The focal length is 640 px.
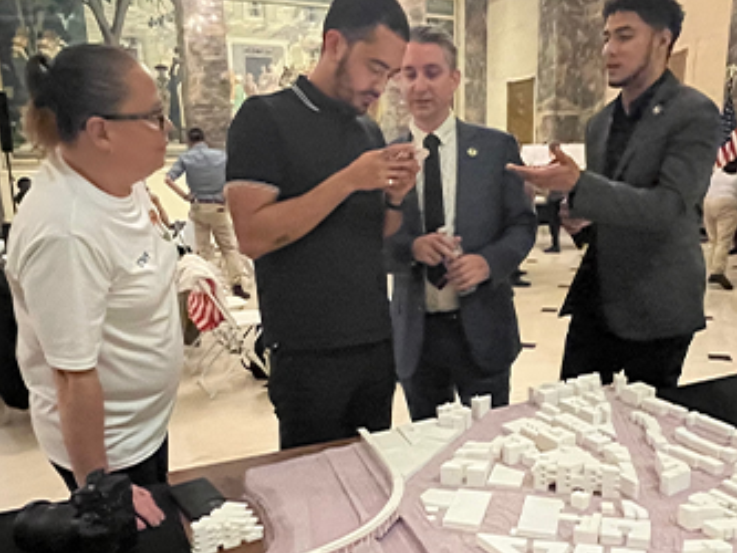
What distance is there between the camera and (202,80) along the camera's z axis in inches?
358

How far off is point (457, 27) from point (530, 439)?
46.9ft

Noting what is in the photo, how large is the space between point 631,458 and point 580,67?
37.1ft

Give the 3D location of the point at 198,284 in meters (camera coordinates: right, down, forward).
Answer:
(-1.00, 0.05, 3.87)

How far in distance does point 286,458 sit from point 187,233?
6.01m

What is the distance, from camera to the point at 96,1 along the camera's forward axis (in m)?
10.9

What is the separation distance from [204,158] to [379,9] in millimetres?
5556

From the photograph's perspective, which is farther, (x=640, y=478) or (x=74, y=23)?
(x=74, y=23)

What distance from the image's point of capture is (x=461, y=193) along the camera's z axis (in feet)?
6.20

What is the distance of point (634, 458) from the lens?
1105mm

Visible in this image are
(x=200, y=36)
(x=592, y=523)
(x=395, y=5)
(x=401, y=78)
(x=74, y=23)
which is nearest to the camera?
(x=592, y=523)

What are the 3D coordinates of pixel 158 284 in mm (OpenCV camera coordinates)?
(-396, 15, 1247)

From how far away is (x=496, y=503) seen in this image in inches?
38.8

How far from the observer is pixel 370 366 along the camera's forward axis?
4.98 feet

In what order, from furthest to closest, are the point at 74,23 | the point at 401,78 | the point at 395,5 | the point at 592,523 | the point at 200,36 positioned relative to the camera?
the point at 74,23 > the point at 200,36 > the point at 401,78 > the point at 395,5 > the point at 592,523

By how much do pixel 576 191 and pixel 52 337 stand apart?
1200 mm

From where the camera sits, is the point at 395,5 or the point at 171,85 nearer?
the point at 395,5

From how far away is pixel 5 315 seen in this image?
134 inches

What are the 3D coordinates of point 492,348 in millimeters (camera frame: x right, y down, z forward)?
(377, 216, 1884)

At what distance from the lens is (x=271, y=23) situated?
39.9ft

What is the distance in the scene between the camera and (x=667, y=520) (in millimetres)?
925

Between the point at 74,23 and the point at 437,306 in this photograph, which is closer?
the point at 437,306

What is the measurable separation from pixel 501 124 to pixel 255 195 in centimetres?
1338
